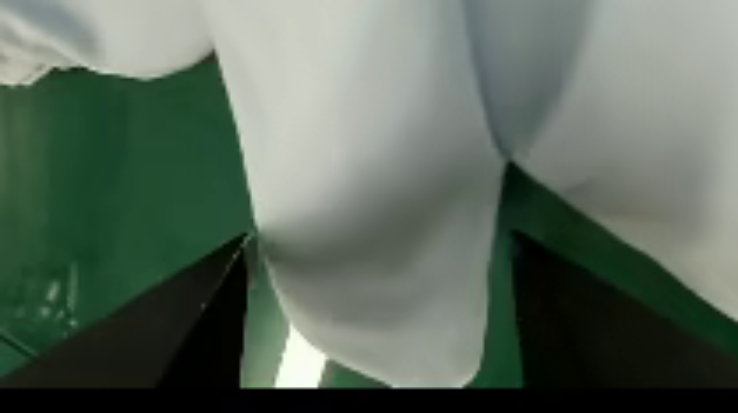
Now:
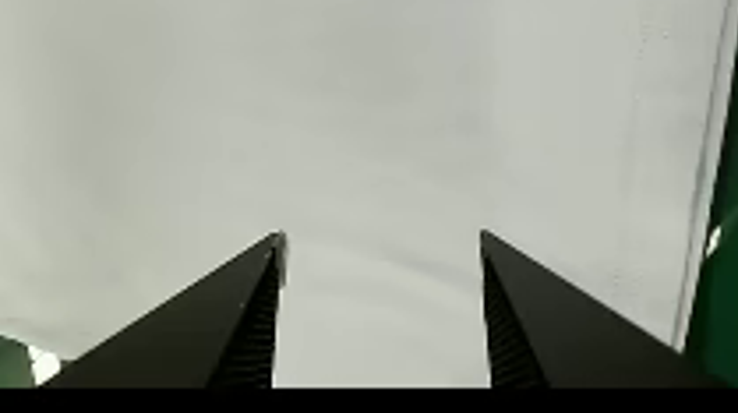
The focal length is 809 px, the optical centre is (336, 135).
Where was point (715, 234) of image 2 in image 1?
out of view
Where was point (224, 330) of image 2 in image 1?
on the gripper
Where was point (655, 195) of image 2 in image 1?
out of view
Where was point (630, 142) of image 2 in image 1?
out of view
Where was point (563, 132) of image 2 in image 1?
out of view
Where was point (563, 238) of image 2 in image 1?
out of view
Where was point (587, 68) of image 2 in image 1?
out of view
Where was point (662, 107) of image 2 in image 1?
out of view
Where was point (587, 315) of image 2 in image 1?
on the gripper
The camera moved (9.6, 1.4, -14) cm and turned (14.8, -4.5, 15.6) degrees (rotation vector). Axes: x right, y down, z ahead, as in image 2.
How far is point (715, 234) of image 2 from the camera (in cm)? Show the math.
Match in image 1: out of view, so can't triangulate
Estimated depth ≈ 26.1 cm
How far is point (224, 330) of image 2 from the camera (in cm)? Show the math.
Match in image 1: it moves with the camera, so can't triangulate
Estimated depth ≈ 12.1 cm
